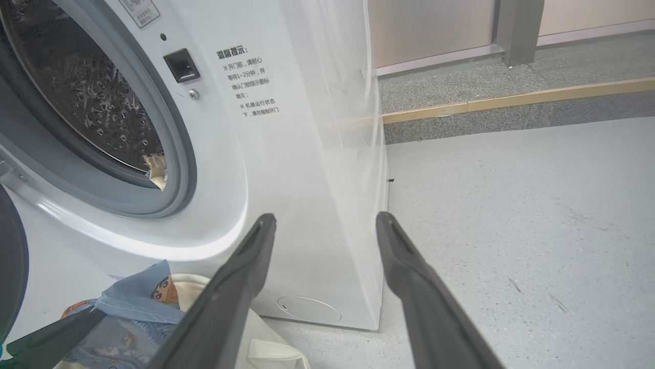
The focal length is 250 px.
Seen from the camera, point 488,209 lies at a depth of 60.2 cm.
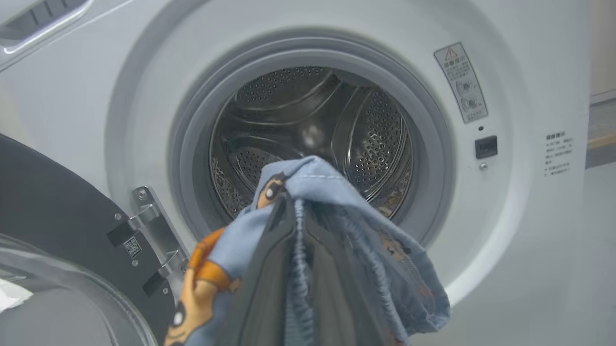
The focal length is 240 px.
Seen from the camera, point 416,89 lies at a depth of 24.0 cm.
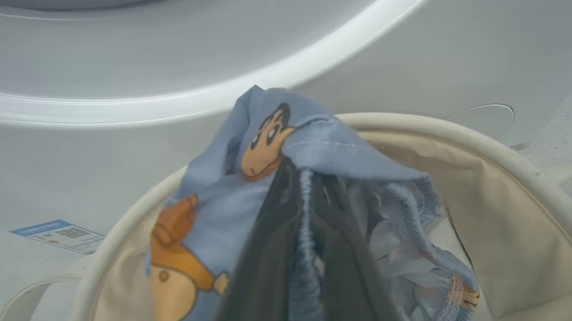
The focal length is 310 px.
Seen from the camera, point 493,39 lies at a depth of 19.0 cm.
